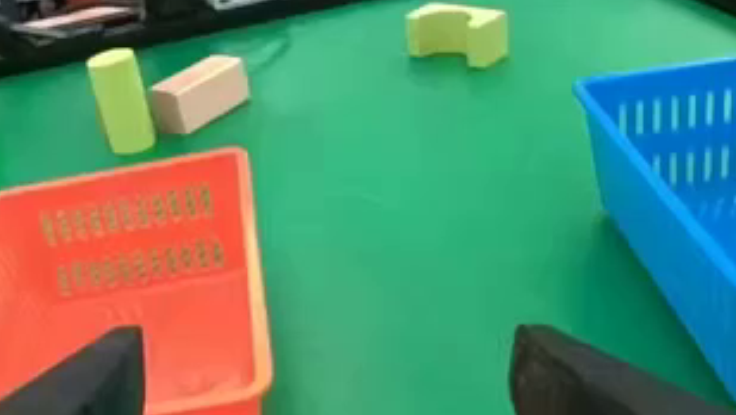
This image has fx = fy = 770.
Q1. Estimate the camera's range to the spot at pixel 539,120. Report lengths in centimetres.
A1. about 43.8 centimetres

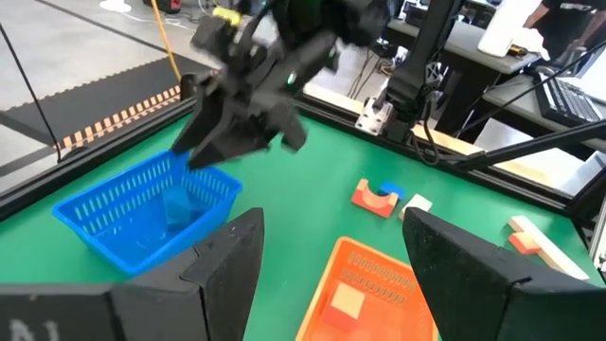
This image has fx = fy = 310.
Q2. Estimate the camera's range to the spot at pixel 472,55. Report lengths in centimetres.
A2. about 84.1 centimetres

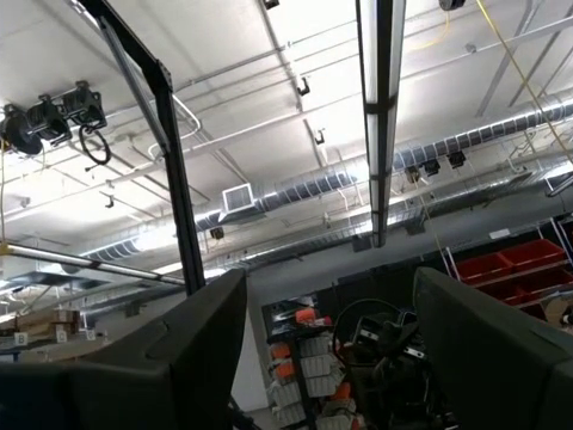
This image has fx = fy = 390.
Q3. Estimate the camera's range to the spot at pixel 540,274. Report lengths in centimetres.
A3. about 362.5 centimetres

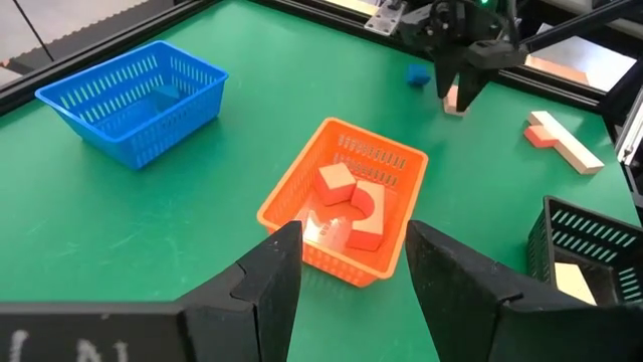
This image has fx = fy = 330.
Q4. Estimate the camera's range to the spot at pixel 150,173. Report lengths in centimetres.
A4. about 33.5 centimetres

